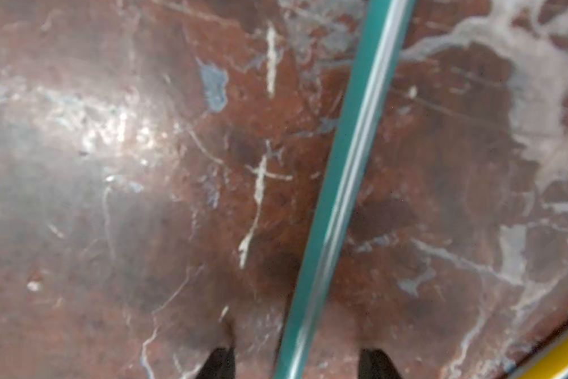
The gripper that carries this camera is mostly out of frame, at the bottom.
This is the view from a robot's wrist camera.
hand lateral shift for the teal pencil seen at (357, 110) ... right: 1.1 centimetres
